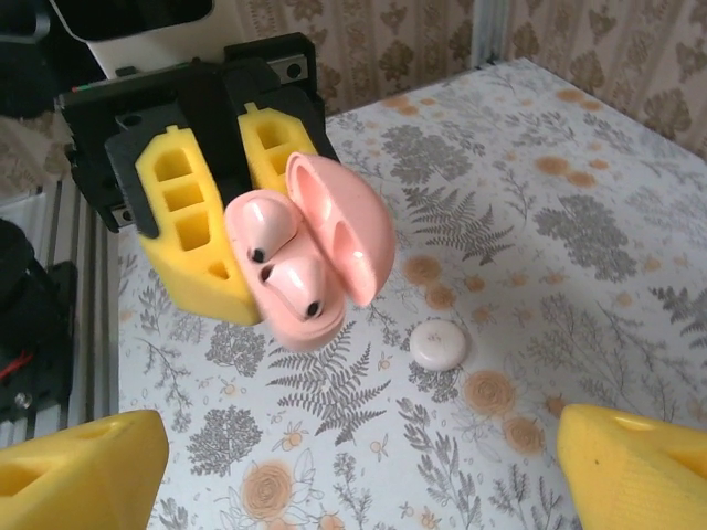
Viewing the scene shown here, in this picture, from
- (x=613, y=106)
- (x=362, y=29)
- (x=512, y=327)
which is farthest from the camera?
(x=362, y=29)

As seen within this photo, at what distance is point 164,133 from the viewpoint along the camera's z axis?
0.135 m

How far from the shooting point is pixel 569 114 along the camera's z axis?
616mm

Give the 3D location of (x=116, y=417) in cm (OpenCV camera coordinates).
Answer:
(-4.8, 3.1, 8.6)

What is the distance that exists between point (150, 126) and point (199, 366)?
323mm

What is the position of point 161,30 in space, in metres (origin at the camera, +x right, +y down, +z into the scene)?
(-0.067, -0.080, 0.146)

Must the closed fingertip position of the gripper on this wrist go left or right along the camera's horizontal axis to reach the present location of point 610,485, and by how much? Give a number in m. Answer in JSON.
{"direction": "right", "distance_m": 0.044}

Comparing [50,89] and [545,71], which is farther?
[545,71]

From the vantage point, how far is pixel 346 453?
343 mm

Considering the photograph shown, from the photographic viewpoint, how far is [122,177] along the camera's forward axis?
5.00 inches

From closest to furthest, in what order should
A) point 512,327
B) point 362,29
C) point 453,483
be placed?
point 453,483 < point 512,327 < point 362,29

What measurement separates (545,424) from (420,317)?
0.141m

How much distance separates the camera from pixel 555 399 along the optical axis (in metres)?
0.350

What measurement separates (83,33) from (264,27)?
22.91 inches

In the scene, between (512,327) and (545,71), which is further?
(545,71)

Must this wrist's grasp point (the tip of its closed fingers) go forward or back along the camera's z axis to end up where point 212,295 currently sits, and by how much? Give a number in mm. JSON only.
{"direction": "forward", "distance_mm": 31}

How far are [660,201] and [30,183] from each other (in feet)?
2.845

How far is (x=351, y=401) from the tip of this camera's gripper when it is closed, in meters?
0.290

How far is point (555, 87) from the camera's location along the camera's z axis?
0.670m

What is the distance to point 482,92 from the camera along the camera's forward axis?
0.688 metres

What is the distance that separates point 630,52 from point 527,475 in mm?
556

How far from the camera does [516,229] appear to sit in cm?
48.0

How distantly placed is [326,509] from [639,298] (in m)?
0.336

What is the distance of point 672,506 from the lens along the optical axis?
0.062 meters

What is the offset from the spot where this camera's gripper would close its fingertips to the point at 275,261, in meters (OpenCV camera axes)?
(-0.023, -0.037, 0.022)

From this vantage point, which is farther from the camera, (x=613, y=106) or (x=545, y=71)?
(x=545, y=71)

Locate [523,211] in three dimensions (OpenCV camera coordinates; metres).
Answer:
(0.192, -0.062, 0.498)
